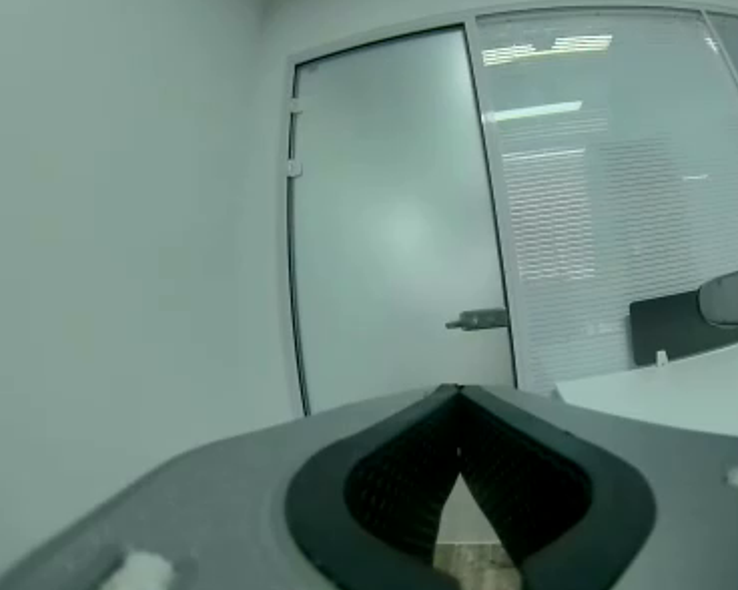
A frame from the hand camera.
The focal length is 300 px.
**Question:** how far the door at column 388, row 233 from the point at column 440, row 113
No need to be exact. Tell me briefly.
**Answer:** Roughly 0.52 m in a straight line.

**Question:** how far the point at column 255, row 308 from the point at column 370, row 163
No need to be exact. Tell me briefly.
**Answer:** Roughly 0.76 m in a straight line.

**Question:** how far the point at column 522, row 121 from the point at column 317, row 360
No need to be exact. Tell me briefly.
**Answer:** Roughly 1.22 m in a straight line.

